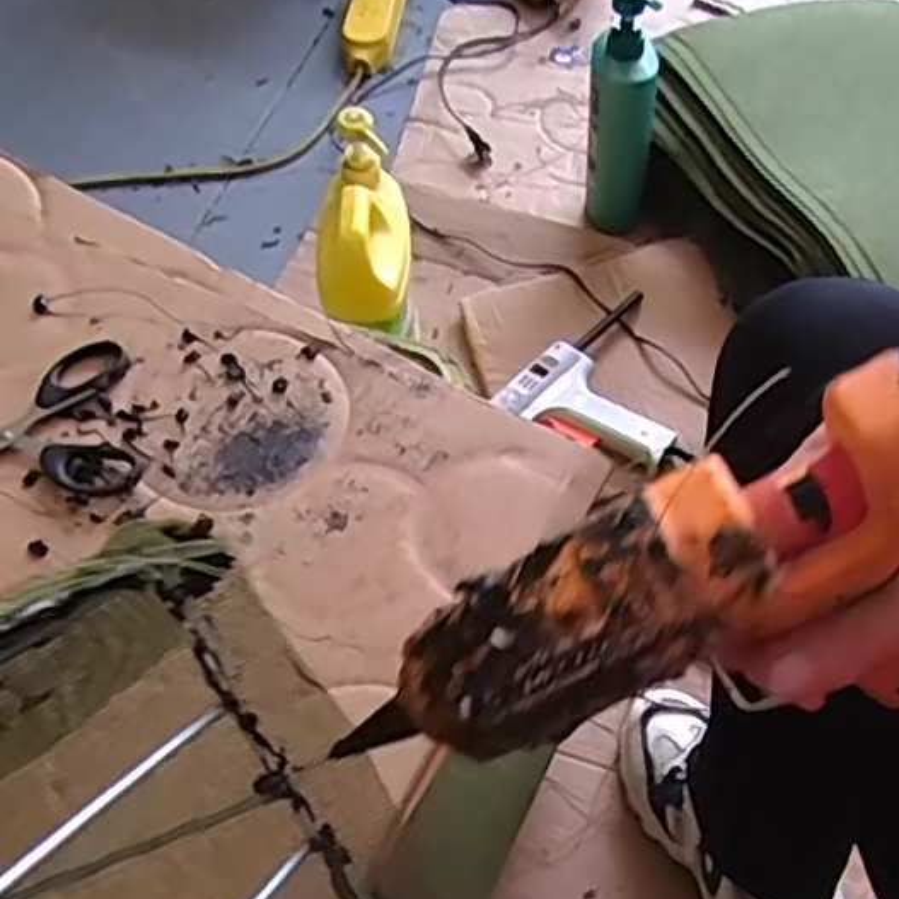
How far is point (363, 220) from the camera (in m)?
0.788
